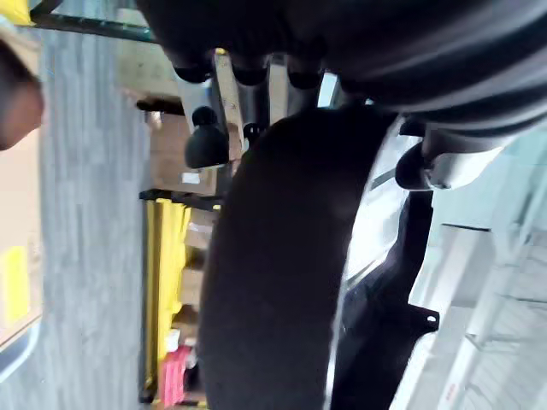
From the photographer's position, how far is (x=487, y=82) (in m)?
0.047

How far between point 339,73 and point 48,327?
61.64 inches

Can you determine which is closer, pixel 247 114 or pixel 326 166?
pixel 326 166

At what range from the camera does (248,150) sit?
0.283 feet

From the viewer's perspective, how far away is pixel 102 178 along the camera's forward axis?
1329mm

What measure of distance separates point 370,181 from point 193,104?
8.5 cm

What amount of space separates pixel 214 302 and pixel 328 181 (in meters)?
0.050

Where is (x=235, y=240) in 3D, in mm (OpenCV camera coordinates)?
(-13, 6, 77)

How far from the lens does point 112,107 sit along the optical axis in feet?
4.309

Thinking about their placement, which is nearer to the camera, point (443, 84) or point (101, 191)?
point (443, 84)

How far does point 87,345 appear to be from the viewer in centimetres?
144.7

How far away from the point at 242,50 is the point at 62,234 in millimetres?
1415

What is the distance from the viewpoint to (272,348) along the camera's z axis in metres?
0.073

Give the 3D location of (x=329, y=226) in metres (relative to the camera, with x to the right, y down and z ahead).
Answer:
(0.013, 0.002, 0.067)

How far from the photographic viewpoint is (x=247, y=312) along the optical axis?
0.245 ft

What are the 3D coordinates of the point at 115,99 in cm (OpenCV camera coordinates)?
(-81.7, -60.5, 132.6)

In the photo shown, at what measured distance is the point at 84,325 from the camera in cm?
139.1

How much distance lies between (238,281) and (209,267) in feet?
0.053

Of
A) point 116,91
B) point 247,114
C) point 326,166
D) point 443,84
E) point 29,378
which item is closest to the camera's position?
point 443,84

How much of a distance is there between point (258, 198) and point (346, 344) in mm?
180

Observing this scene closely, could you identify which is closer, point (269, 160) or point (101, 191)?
point (269, 160)

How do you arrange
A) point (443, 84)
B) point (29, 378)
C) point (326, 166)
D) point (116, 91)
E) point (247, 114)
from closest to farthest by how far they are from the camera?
point (443, 84), point (326, 166), point (247, 114), point (29, 378), point (116, 91)

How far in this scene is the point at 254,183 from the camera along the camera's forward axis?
0.260 ft
